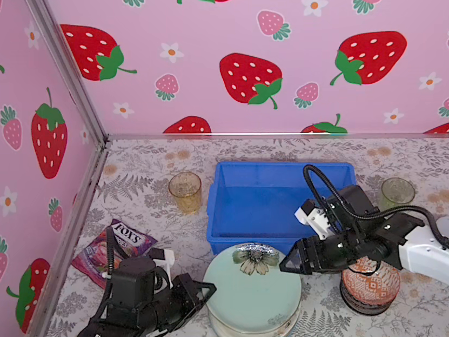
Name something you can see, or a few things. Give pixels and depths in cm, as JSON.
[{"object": "amber glass cup", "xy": [186, 194], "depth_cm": 97.7}, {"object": "dark bottom bowl", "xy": [361, 308], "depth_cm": 81.5}]
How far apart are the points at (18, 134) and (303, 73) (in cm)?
72.1
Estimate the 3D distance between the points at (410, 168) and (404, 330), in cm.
48.7
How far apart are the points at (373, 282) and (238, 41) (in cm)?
68.4
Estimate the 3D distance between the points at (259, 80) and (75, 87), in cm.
50.9
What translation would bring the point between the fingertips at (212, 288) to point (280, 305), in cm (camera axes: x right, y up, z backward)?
13.4, -2.9, 2.1
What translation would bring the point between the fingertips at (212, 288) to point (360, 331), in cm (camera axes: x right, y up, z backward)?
31.3, -11.8, -7.9
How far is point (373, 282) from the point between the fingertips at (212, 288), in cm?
34.5
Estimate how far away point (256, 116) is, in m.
1.22
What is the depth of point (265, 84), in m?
1.14
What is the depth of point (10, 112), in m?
0.85
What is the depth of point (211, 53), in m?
1.06
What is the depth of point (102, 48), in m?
1.02
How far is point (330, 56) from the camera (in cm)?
107.5
